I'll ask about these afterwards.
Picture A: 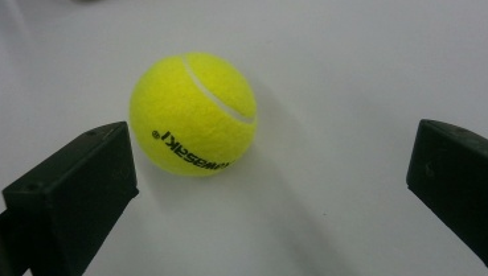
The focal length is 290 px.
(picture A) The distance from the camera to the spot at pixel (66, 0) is 262 mm.
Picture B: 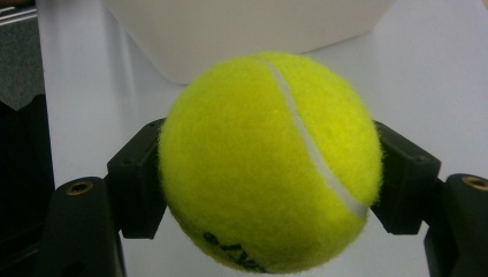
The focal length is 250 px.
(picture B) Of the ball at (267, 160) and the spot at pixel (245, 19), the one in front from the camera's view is the ball at (267, 160).
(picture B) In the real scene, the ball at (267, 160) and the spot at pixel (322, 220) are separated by 20 mm, point to point.
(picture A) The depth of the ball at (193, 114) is 127 mm.
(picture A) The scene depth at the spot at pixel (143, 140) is 136 mm.
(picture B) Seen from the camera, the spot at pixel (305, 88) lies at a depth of 64 mm.
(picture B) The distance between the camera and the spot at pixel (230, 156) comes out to 59 mm.
